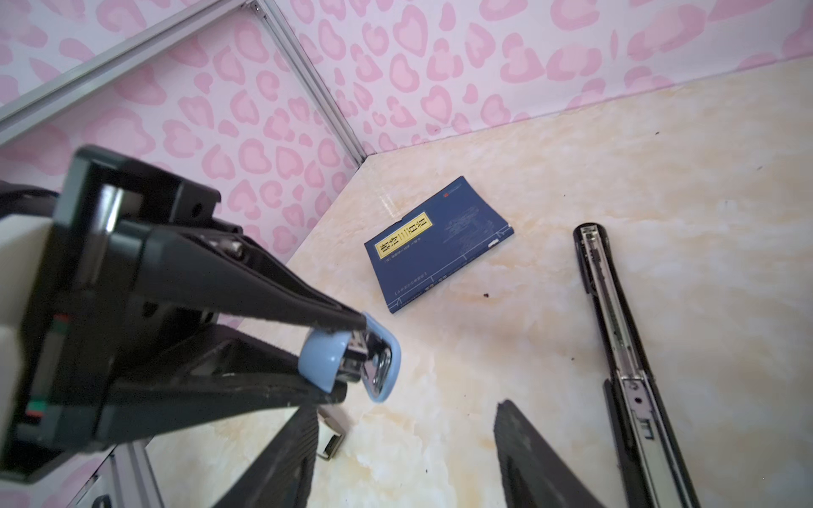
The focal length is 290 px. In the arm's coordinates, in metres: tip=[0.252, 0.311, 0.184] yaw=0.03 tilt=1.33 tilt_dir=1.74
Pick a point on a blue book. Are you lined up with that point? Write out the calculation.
Blue book: pixel (453, 228)
Where the gripper would land, going straight down: (524, 503)
Error right in the picture: about -0.007 m
Error up in the picture: about 0.282 m
Picture right, in the arm's axes = (cos(yaw), sin(yaw)) = (cos(0.03), sin(0.03)) = (1.000, 0.030)
Picture up, in the arm's axes = (-sin(yaw), cos(yaw)) = (-0.030, 1.000)
Move = error right * picture right + error up * picture up = -0.007 * (1.000, 0.030) + 0.282 * (-0.030, 1.000) = (-0.015, 0.282) m
New position = tip + move = (0.252, 0.311) + (-0.015, 0.282) = (0.237, 0.593) m
Length of the move = sqrt((-0.015)^2 + 0.282^2) = 0.282 m
Lined up (within 0.02 m)? 0.282 >= 0.02, so no
